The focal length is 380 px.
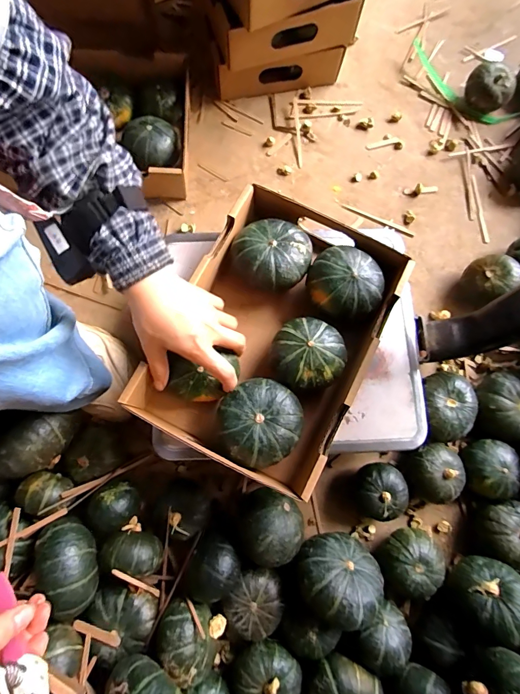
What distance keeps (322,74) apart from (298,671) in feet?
2.91

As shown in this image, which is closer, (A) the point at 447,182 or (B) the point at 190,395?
(B) the point at 190,395

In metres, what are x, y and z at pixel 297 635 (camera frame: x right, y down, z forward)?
(0.044, 0.339, 0.450)

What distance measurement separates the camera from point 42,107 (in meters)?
0.27

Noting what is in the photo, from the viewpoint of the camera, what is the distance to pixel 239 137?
2.185 ft

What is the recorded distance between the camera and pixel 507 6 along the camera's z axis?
2.401ft

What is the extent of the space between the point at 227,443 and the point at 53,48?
0.36 metres

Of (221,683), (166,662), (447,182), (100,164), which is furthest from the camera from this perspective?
(447,182)

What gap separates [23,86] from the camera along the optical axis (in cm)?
25.1

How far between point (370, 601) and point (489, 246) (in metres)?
0.55

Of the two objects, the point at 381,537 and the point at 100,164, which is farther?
the point at 381,537

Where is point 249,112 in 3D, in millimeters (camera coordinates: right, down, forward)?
(-18, -414, 675)

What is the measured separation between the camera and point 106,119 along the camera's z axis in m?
0.33

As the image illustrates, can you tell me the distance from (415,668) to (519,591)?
0.479 ft

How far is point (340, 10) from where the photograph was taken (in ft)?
1.85

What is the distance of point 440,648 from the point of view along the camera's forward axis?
44.2 cm

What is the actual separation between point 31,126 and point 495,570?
0.63 meters

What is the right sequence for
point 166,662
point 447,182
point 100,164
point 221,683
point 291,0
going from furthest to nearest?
point 447,182 → point 291,0 → point 221,683 → point 166,662 → point 100,164

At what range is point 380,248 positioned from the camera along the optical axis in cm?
45.5

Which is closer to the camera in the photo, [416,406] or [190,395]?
[190,395]

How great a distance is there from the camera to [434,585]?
1.497 ft

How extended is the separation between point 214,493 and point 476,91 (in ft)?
2.54

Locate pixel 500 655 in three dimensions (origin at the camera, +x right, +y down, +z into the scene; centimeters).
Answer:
(24.7, 31.6, 39.2)
